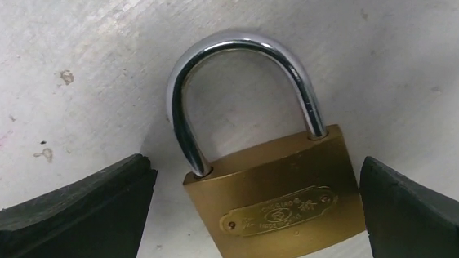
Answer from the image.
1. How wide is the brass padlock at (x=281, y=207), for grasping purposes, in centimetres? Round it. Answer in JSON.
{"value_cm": 5}
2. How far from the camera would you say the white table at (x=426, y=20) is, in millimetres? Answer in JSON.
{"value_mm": 131}
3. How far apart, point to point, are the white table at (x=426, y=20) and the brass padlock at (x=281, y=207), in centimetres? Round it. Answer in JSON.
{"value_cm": 9}
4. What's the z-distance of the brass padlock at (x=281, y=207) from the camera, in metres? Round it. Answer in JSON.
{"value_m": 0.14}
